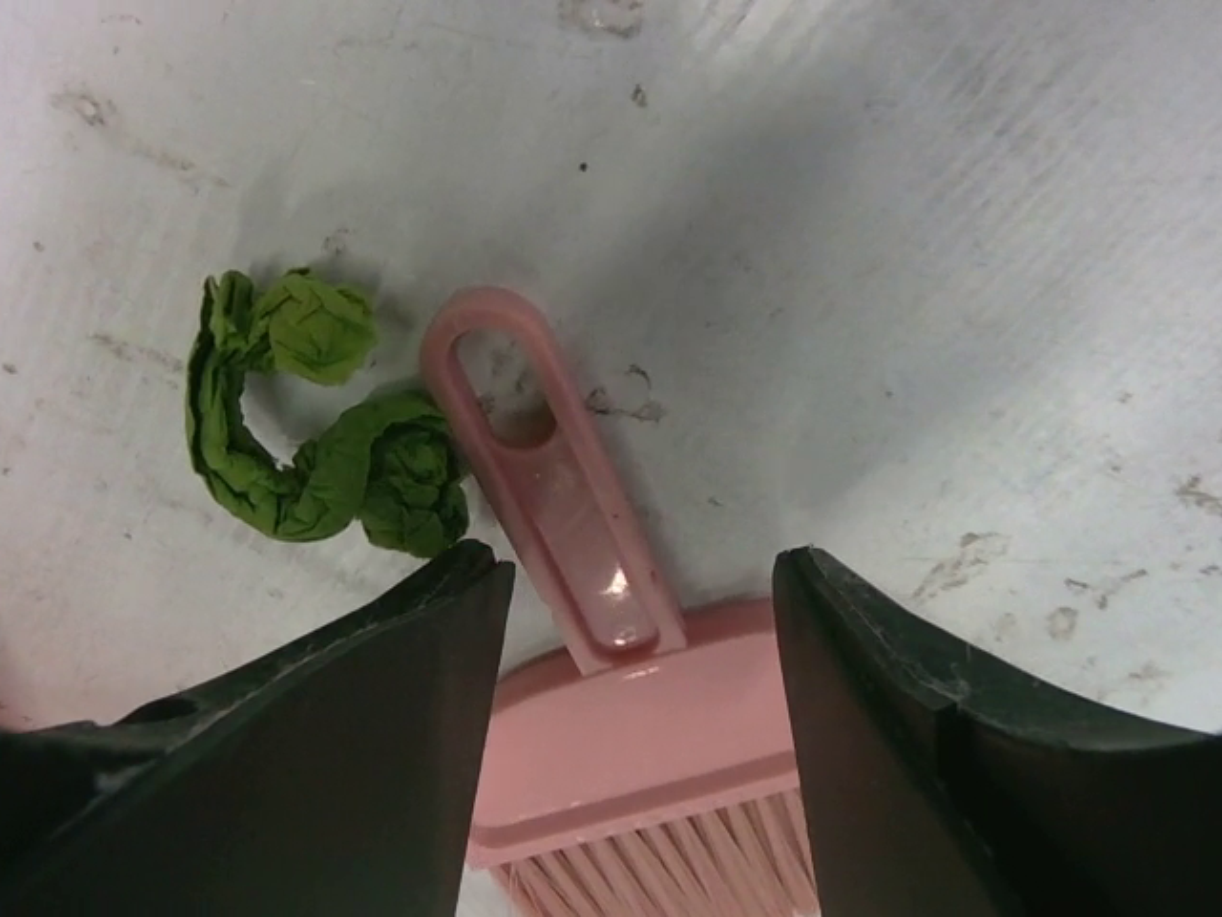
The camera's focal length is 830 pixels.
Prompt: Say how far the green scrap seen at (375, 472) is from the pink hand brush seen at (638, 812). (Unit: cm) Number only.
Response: 10.9

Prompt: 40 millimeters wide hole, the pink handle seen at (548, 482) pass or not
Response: Yes

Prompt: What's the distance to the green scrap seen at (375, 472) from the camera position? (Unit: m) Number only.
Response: 0.130

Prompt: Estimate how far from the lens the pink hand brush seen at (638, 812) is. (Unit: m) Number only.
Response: 0.192

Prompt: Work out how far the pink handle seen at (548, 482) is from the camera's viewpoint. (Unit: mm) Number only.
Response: 147

